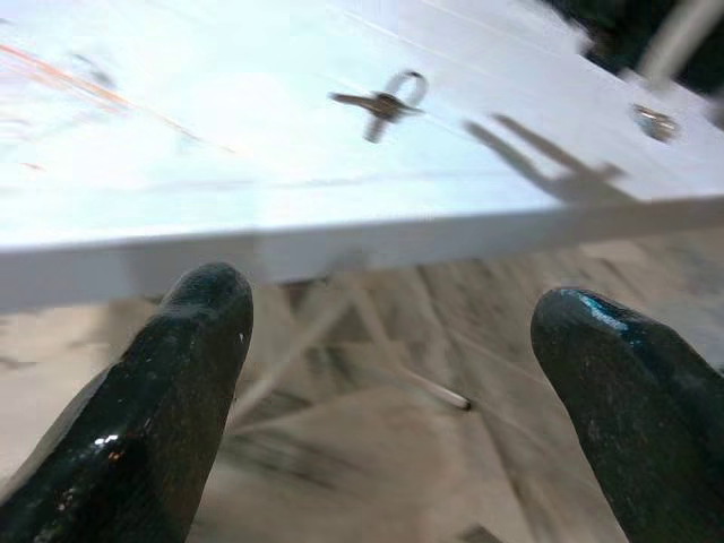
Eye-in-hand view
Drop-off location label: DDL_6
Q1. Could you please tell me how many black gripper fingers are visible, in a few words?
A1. Two black fingers

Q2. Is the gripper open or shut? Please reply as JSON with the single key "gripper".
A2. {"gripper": "open"}

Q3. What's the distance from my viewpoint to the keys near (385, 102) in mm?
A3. 304 millimetres

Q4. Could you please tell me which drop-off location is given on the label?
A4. The drop-off location is DDL_6.

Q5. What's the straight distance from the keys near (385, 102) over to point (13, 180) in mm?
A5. 210 millimetres

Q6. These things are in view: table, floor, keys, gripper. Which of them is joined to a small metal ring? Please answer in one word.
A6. Keys

